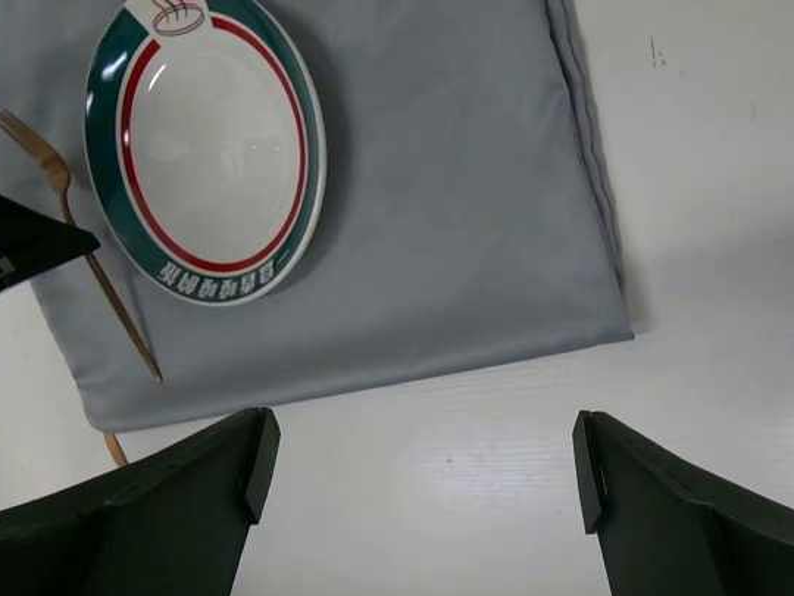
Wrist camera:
The gripper needs to line up with the plate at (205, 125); what side-to-side move does that take?
a) left: 15.6 cm
b) right: 15.6 cm
a) left: 15.6 cm
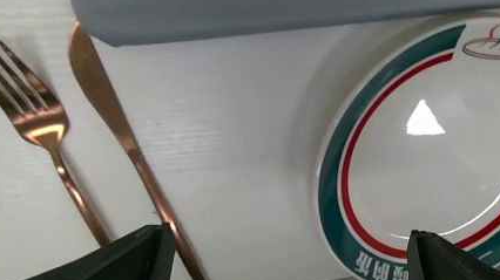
The gripper needs to line up with the plate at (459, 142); what side-to-side move does that take?
a) right: 11.0 cm
b) left: 11.0 cm
a) right: 11.0 cm
